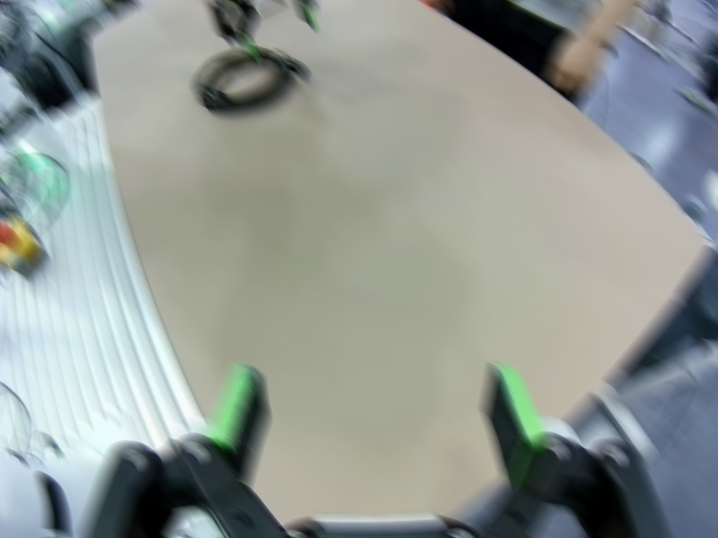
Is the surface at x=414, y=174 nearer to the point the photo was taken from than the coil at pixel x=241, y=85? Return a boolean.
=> true
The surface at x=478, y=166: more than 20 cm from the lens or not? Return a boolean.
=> true
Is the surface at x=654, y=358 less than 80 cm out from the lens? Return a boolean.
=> false
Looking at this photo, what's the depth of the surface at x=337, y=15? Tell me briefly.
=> About 61.5 cm from the camera.
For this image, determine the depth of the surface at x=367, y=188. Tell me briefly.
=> Maybe 43.3 cm.
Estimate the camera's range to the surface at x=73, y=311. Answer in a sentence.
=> It's about 54.6 cm away.
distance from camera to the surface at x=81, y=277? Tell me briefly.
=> 57.3 cm from the camera.
